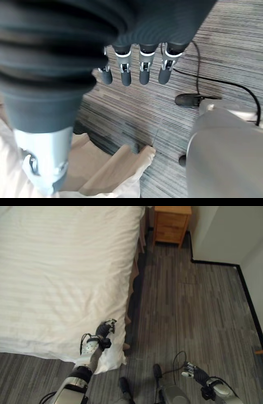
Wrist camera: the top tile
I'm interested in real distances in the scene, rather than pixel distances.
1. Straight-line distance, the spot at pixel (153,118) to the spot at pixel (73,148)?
43 centimeters
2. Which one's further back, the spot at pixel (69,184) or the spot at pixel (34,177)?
the spot at pixel (69,184)
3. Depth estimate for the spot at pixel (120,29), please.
6 centimeters
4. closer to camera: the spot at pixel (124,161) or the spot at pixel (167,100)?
the spot at pixel (124,161)
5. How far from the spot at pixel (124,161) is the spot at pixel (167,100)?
37 centimeters
